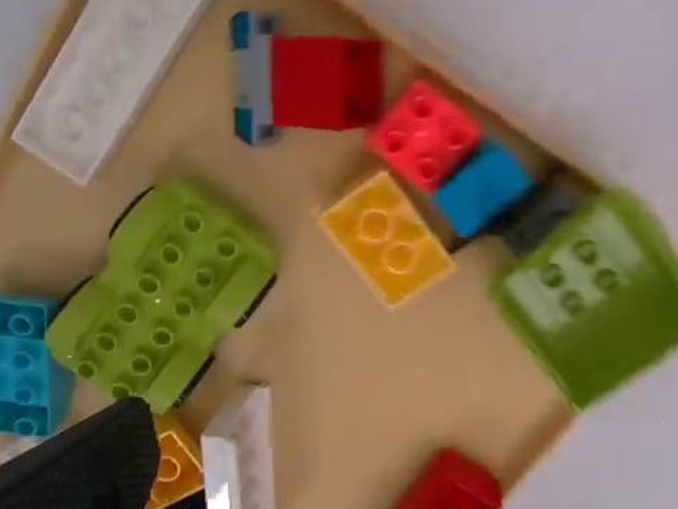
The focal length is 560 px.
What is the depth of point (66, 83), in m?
0.217
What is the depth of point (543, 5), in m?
0.223
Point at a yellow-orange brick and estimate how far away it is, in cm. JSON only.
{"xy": [384, 241], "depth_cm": 22.7}
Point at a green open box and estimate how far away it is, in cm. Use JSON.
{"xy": [607, 298], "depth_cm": 21.7}
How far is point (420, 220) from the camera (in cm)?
22.4
